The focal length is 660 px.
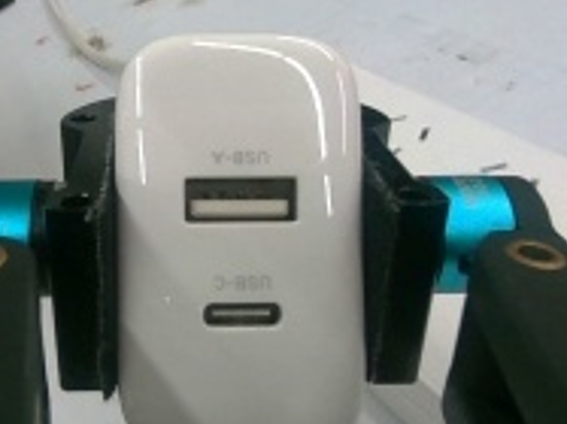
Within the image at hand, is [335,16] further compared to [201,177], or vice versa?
[335,16]

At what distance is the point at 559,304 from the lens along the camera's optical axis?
0.073m

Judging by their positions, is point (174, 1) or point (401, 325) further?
point (174, 1)

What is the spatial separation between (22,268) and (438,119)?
0.192 metres

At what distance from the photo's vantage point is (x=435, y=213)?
8.7 centimetres

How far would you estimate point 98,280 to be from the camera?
0.270ft

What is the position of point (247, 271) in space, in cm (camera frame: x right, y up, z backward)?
(-0.5, -0.8, -9.2)

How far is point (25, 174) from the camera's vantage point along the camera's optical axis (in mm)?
320

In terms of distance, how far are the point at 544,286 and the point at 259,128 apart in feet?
0.129

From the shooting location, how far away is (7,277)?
69 millimetres

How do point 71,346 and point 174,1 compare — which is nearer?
point 71,346

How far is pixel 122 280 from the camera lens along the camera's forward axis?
91 mm

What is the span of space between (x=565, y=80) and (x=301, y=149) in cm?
23.5

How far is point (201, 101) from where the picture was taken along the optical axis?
9.0 cm

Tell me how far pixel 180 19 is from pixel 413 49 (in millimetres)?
162

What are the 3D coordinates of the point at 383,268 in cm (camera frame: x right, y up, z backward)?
(1.3, -0.7, -9.1)

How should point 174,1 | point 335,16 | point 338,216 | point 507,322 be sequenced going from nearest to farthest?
point 507,322
point 338,216
point 335,16
point 174,1

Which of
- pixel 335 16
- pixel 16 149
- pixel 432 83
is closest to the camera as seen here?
pixel 432 83

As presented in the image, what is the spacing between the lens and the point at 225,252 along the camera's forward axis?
3.58 inches

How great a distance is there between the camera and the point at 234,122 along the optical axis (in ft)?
0.297

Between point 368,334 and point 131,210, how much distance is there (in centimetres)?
3.8

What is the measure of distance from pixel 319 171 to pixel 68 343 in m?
0.042

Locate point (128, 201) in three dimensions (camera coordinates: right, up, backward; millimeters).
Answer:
(-22, 1, -90)
